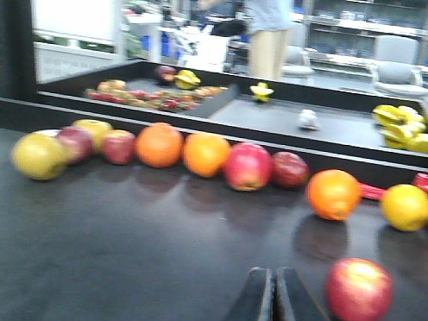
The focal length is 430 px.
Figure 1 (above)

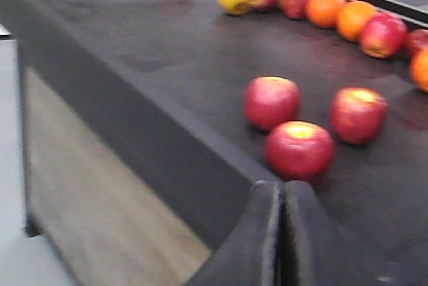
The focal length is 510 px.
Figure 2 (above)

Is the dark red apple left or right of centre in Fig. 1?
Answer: left
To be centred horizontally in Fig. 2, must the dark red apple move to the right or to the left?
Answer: left
